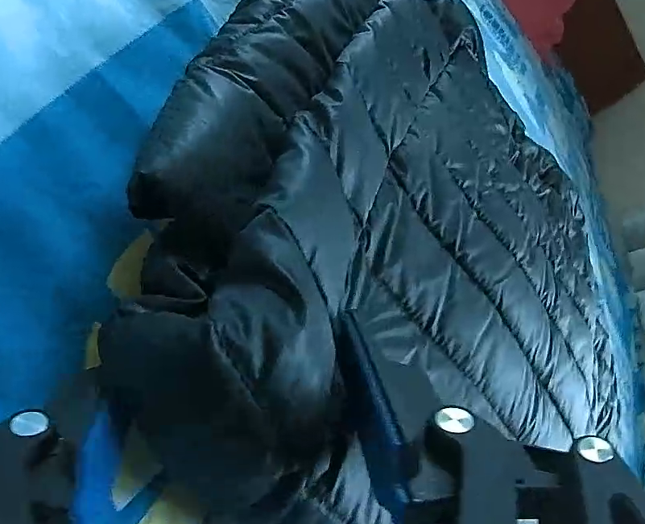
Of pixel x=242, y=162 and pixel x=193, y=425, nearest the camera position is pixel x=193, y=425.
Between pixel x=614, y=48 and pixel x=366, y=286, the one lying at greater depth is pixel x=614, y=48.
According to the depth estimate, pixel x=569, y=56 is 158.4 centimetres from the camera.
